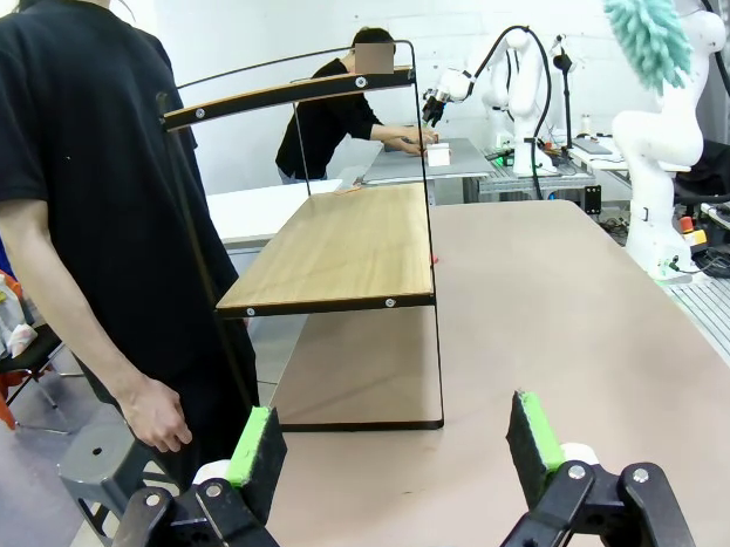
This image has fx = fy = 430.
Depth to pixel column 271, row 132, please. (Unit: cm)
304.7 cm or so.
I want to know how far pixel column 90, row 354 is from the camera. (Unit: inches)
About 17.1 in.
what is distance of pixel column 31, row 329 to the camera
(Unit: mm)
I'd say 1636 mm.
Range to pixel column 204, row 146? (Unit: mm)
Roughly 2336 mm.
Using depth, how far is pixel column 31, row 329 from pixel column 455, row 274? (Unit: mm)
Around 2050 mm, point to point.
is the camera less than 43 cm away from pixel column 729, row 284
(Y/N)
N
